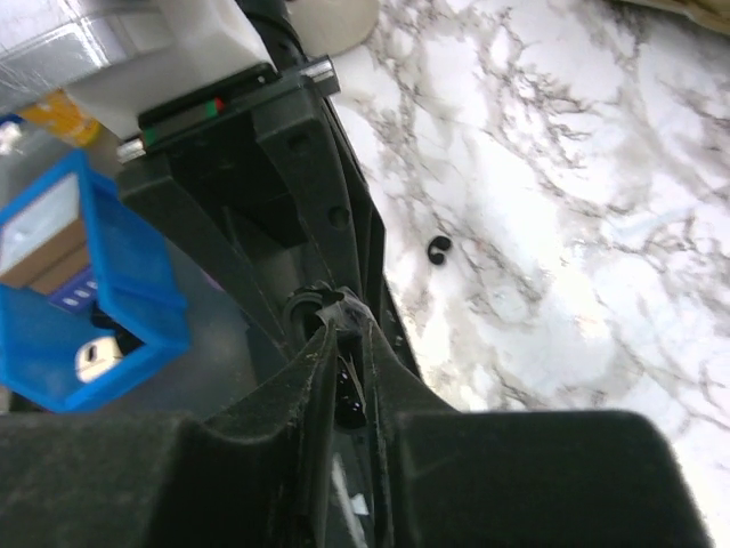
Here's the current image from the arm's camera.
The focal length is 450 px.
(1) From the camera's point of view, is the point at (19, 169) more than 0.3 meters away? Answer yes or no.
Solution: yes
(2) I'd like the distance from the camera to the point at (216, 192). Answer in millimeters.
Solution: 166 millimeters
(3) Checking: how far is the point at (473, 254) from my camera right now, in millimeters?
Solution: 400 millimeters
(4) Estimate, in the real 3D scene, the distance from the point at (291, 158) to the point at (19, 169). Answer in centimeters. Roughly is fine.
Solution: 81 centimeters
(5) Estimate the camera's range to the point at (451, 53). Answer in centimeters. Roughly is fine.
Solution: 47 centimeters
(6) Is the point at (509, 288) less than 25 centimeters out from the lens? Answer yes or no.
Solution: no
